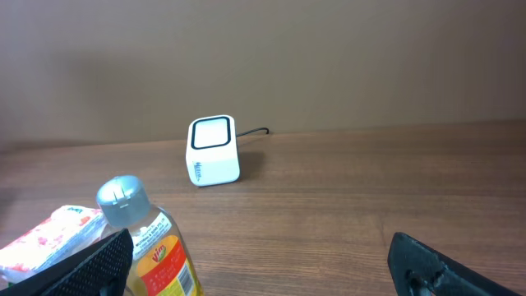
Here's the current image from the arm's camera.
Estimate how much forward motion is left before the fingertips draw even with the bottle at (163,275). A rough figure will do.
Answer:
7 centimetres
In the wrist camera image, does the gripper need to move up or down to point straight at the bottle at (163,275)?
Answer:
down
is the bottle at (163,275) on the gripper's right side
Answer:
no
